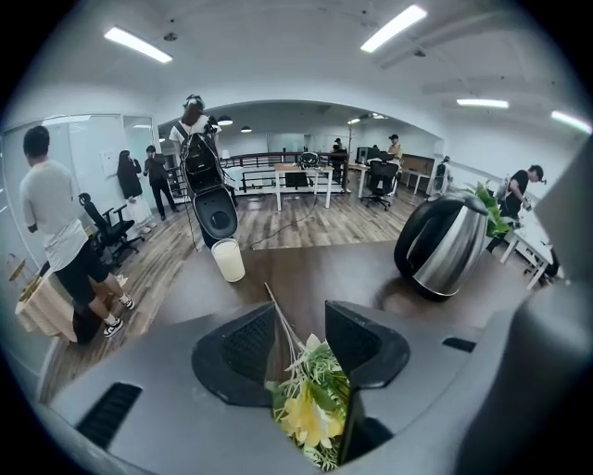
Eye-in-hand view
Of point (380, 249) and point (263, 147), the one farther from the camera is point (263, 147).
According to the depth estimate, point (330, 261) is 35 centimetres from the camera.
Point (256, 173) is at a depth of 307 centimetres.
